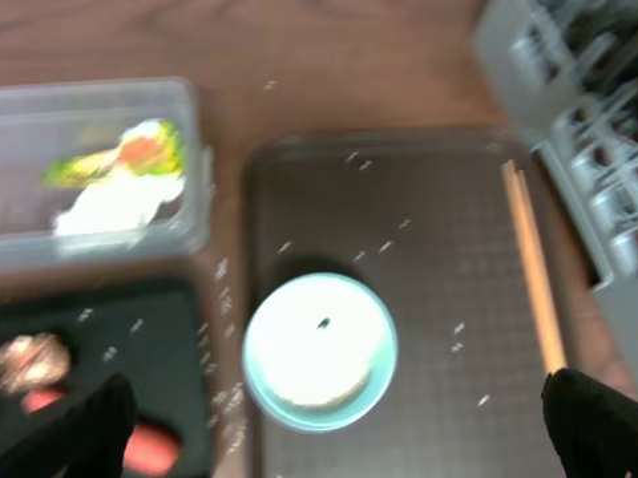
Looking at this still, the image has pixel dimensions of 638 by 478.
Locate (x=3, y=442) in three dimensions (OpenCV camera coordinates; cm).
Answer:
(-4.6, 3.0, 6.4)

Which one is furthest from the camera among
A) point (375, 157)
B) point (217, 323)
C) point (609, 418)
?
point (375, 157)

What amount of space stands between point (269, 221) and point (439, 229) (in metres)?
0.17

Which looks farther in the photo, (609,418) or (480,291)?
(480,291)

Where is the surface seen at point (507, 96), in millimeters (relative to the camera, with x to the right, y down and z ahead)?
(201, -153, 450)

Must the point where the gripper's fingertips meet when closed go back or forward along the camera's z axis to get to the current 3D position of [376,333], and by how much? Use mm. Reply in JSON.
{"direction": "forward", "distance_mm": 277}

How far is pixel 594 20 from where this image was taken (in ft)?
1.46

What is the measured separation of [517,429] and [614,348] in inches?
4.90

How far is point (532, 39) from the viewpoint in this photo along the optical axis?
40.0cm

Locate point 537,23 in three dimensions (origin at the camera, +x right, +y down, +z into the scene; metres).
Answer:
(0.200, -0.197, 0.382)

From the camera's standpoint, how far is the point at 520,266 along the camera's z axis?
411mm

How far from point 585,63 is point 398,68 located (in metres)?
0.19

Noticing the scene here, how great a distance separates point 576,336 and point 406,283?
0.17m

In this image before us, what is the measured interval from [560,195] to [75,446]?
0.47 metres

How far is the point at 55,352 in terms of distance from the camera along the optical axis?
0.37m

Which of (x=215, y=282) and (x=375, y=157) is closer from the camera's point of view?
(x=215, y=282)

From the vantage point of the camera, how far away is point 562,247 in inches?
16.45

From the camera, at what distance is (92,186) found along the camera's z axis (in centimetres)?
41.5

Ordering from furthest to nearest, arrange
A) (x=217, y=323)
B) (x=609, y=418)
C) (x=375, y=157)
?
(x=375, y=157), (x=217, y=323), (x=609, y=418)

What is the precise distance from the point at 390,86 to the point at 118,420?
0.45m

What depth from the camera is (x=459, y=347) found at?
38.9cm

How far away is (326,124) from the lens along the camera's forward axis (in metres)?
0.46

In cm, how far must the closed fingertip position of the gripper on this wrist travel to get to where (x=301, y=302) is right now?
28.7

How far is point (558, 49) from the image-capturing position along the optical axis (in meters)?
0.37

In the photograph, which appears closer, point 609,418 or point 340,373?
point 609,418

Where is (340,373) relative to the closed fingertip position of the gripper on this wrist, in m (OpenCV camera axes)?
(0.015, 0.083, 0.279)

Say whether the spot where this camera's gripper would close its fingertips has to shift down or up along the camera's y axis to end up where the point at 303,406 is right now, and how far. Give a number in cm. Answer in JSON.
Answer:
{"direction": "down", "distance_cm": 10.6}
